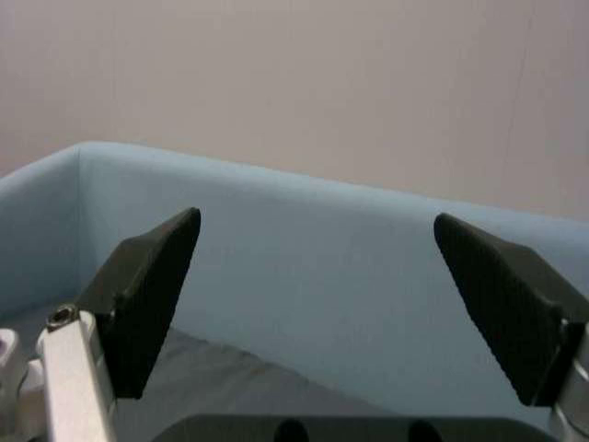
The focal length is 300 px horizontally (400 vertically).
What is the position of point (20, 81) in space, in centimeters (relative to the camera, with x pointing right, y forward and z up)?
(-95.8, 104.7, 37.3)

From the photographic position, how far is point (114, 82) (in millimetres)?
931

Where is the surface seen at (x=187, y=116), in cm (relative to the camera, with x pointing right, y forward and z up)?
(-30.6, 87.0, 23.2)

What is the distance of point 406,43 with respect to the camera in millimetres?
675

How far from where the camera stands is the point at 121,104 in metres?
0.936

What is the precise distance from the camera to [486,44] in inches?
24.95

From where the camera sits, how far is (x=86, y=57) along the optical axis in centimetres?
94.9

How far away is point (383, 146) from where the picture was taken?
2.361ft

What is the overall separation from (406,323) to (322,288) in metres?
0.189

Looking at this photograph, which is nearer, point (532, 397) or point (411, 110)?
point (532, 397)

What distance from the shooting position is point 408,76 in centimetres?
68.3

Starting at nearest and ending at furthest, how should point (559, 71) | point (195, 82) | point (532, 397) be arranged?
1. point (532, 397)
2. point (559, 71)
3. point (195, 82)

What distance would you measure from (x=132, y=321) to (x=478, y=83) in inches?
30.07

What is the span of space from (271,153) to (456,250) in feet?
2.358

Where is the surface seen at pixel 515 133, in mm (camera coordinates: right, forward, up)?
(483, 638, 143)

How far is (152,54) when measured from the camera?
875 mm

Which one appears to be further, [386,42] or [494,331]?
[386,42]

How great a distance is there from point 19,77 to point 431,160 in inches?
53.50

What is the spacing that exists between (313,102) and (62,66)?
0.864 meters

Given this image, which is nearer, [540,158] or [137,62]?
[540,158]

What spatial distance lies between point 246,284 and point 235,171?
342mm

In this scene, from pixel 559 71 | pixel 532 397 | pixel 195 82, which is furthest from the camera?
pixel 195 82

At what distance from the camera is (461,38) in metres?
0.644
